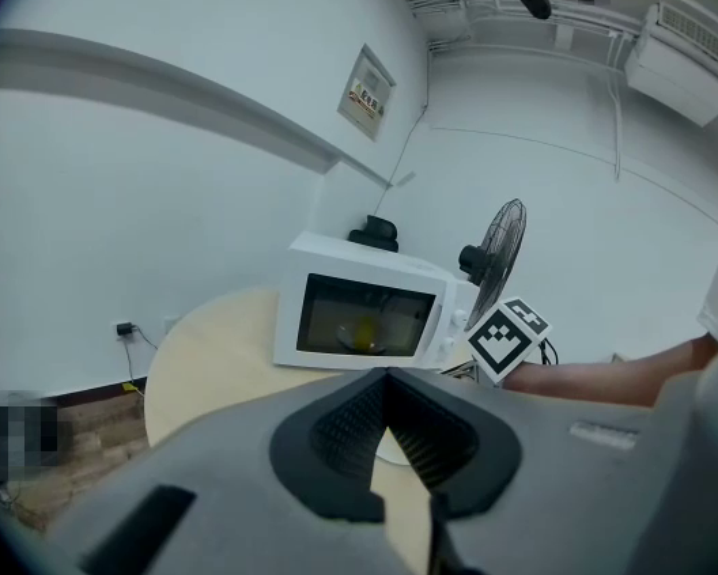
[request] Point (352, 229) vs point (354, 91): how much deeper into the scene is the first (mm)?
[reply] 590 millimeters.
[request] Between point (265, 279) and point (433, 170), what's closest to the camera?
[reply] Point (265, 279).
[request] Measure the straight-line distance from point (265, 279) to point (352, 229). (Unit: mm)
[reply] 750 millimeters.
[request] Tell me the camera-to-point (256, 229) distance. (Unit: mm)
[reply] 1084 millimeters.
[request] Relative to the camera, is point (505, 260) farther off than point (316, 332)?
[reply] Yes.
